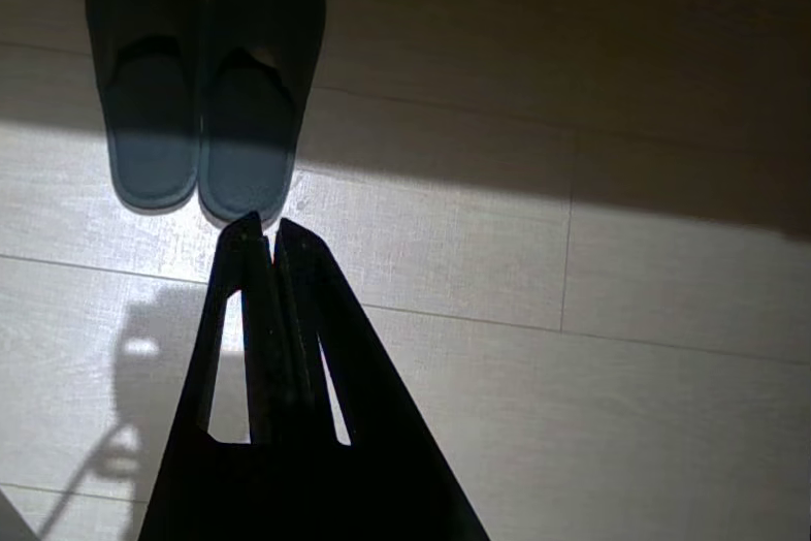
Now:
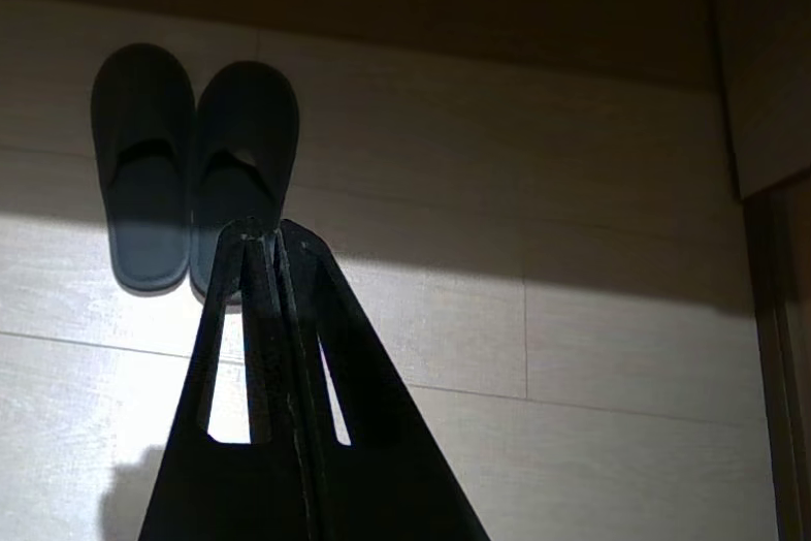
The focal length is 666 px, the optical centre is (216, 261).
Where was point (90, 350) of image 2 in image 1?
[89, 274]
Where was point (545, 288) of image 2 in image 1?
[593, 209]
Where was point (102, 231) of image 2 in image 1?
[101, 141]
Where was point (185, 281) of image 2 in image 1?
[193, 198]
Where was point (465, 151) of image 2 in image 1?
[516, 47]
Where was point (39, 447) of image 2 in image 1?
[38, 377]
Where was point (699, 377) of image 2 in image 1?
[751, 309]
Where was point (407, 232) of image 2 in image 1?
[443, 144]
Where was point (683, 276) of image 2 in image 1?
[749, 196]
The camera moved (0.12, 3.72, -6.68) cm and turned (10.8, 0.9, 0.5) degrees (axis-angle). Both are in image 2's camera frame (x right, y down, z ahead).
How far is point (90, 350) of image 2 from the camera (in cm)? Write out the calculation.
In image 1: (89, 274)
Lens distortion: small
Corrected for the turn = (89, 274) rotated by (-10.8, -0.9, -0.5) degrees = (76, 403)
Parallax in y = 403 - 350 = 53 px
Pixels from centre = 403 - 261 = 142 px
Depth = (focal length * move down - pixels from centre * move ahead) / parallax = (666 * 3.72 - 142 * (-6.68)) / 53 = (2477.52 - (-948.56)) / 53 = 3426.08 / 53 = 64.6 cm
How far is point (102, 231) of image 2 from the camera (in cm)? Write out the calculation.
In image 1: (101, 141)
Lens distortion: small
Corrected for the turn = (101, 141) rotated by (-10.8, -0.9, -0.5) degrees = (92, 269)
Parallax in y = 269 - 231 = 38 px
Pixels from centre = 269 - 261 = 8 px
Depth = (focal length * move down - pixels from centre * move ahead) / parallax = (666 * 3.72 - 8 * (-6.68)) / 38 = (2477.52 - (-53.44)) / 38 = 2530.96 / 38 = 66.6 cm
